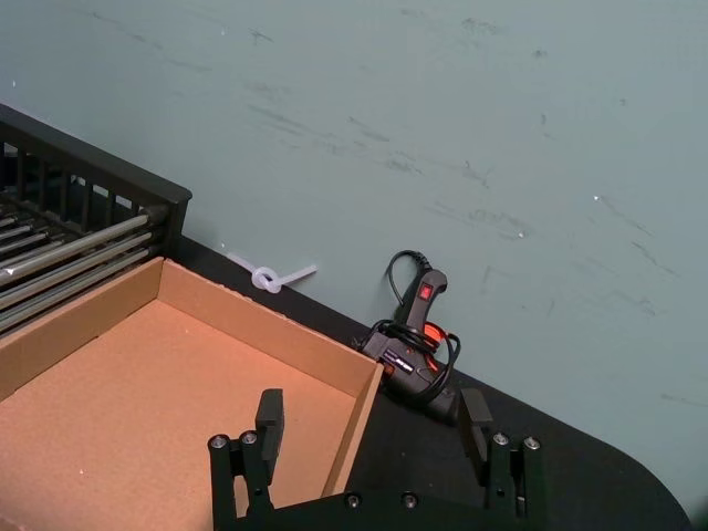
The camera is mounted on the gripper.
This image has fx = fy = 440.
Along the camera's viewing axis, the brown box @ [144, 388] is 285 mm out.
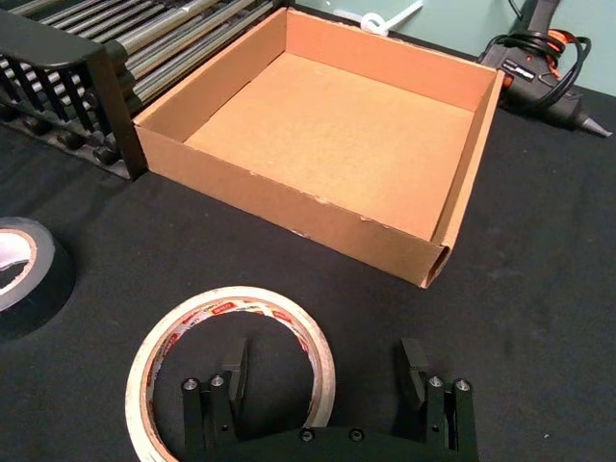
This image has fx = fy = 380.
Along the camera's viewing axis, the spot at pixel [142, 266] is 211 mm out.
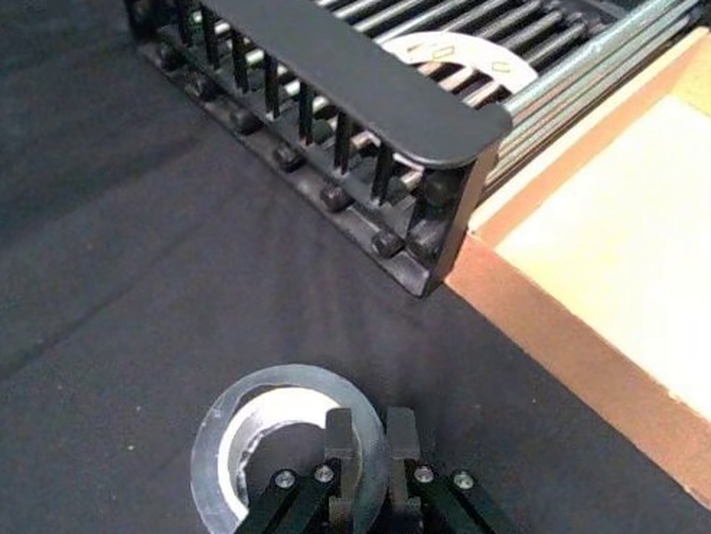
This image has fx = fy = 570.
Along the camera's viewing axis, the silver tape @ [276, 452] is 192 mm out.
